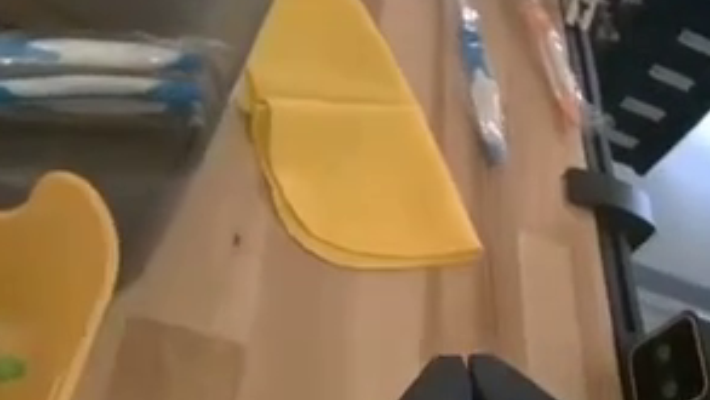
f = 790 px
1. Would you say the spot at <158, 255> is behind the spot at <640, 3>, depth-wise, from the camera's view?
No
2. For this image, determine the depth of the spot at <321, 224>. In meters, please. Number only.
0.365
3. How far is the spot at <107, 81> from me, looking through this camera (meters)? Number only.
0.336
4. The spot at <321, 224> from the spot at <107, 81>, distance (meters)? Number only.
0.110
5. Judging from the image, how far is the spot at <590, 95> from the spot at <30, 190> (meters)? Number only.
0.390
